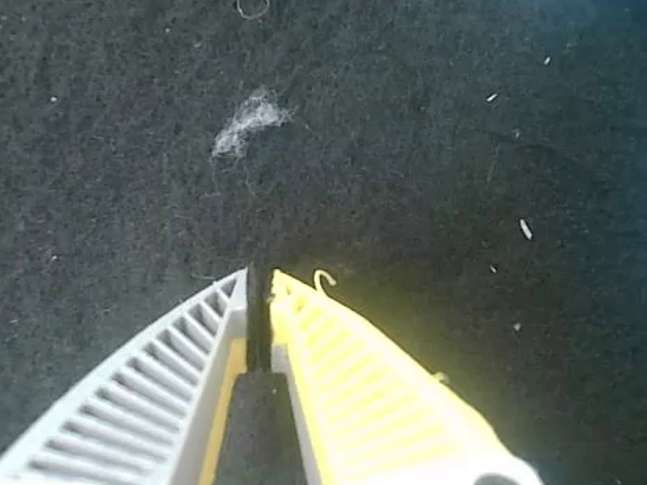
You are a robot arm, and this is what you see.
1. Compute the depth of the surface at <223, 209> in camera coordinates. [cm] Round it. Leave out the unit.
15
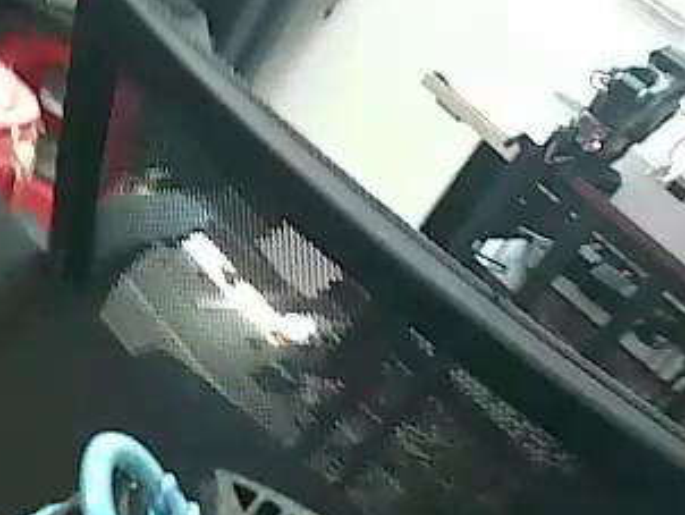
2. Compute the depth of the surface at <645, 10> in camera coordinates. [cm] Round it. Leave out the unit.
230
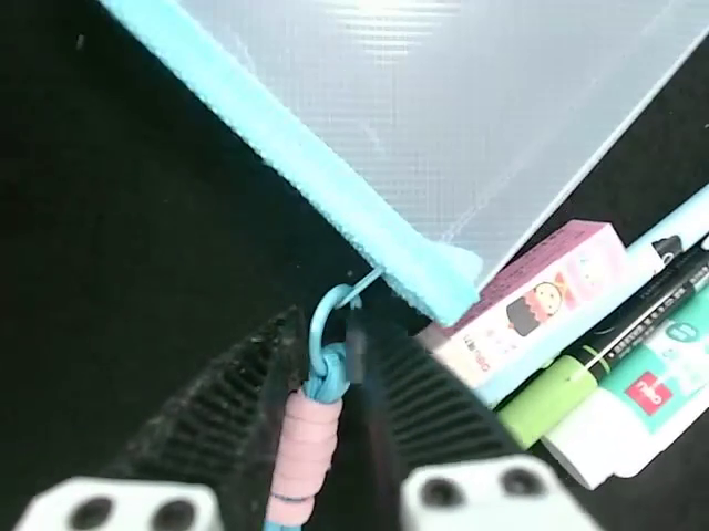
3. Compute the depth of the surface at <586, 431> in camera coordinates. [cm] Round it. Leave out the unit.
14
